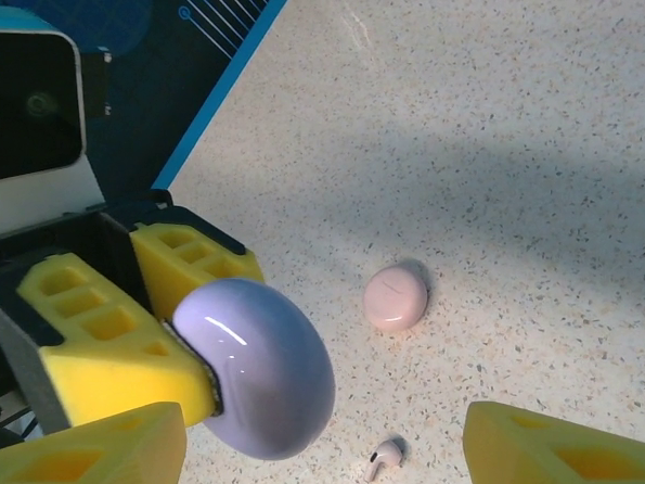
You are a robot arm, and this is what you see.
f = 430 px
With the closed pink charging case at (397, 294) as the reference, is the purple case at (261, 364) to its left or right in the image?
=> left
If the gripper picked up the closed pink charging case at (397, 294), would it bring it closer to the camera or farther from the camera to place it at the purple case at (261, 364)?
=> closer
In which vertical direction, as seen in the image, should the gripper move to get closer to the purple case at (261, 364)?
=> up
